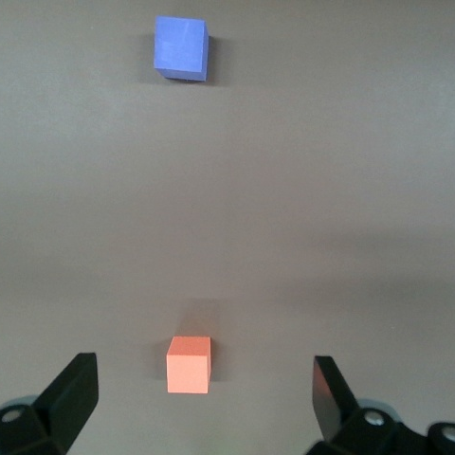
Teleop check — nudging the hand 20 centimetres forward, would it still be short of the blue block at 180,37?
Yes
Determine, in the wrist camera frame, whether the TCP must shift up or down to point straight at the blue block at 180,37.
Up
The blue block at 180,37 is on the left or the right of the end effector?
Left
